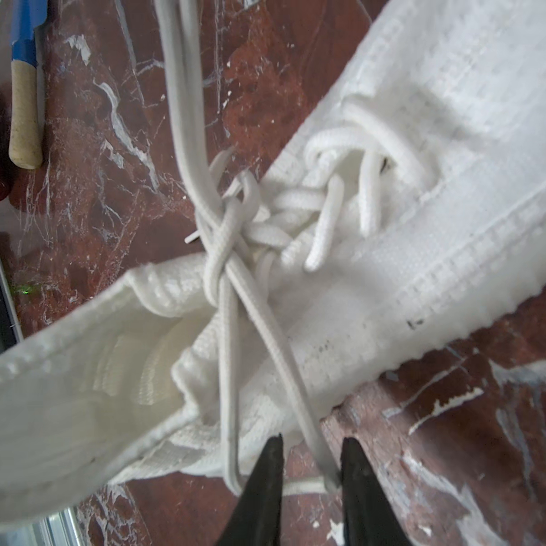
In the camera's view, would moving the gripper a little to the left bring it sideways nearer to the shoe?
No.

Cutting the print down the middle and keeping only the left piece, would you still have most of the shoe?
No.

